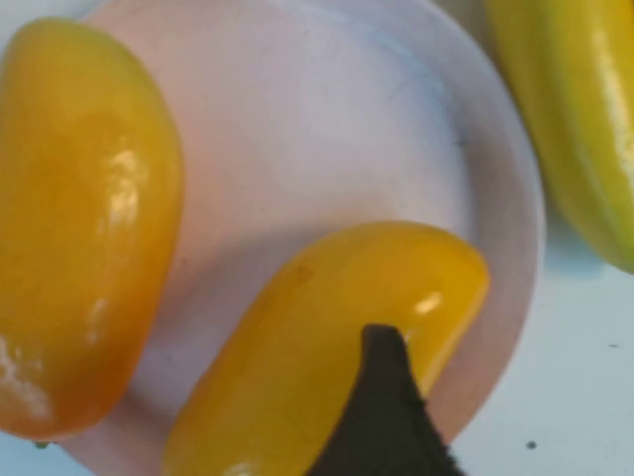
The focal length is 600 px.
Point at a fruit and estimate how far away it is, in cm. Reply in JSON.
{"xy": [91, 166], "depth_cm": 16.3}
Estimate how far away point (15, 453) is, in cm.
23.4
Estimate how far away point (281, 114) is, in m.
0.210
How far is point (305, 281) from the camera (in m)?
0.171
